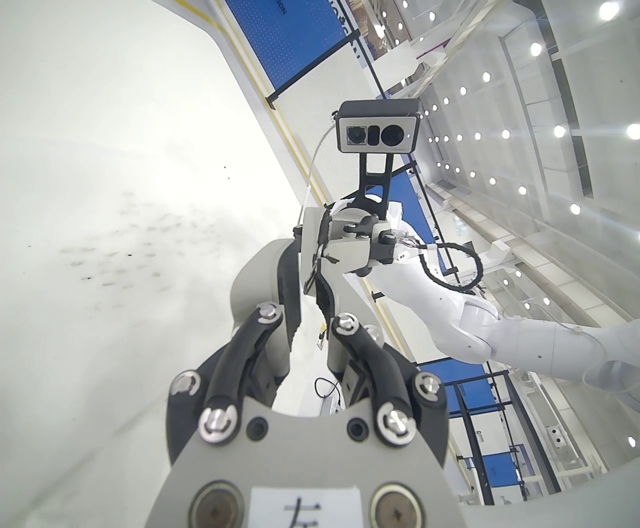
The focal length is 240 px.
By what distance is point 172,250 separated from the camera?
219mm

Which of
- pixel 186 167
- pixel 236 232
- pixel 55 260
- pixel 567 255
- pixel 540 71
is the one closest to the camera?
pixel 55 260

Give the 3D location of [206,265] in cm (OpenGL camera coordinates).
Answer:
(-10.9, -0.1, -24.8)

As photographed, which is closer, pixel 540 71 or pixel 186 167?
pixel 186 167

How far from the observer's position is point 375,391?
67 mm

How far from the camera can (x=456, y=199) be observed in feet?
19.56

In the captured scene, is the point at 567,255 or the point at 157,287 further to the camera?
the point at 567,255

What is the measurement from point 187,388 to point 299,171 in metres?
3.03

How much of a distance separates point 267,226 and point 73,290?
0.27 metres

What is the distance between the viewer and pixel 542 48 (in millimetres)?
2886

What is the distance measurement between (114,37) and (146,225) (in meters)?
0.23

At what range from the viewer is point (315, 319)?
438mm

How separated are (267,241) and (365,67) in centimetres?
295.5

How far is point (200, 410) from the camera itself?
6.8cm

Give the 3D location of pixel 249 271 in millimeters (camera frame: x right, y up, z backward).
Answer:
(-27, -3, -104)

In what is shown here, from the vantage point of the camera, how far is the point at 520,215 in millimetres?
4810

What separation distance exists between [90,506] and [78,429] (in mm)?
43

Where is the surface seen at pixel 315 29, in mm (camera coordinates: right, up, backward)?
(45, 2435, -2344)

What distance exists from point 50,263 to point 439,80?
718.3 cm

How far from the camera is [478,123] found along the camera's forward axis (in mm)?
4767

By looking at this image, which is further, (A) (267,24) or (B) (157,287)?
(A) (267,24)

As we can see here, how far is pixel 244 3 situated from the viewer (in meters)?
2.35

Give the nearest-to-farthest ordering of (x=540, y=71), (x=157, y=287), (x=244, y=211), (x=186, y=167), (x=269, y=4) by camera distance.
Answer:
(x=157, y=287), (x=186, y=167), (x=244, y=211), (x=269, y=4), (x=540, y=71)
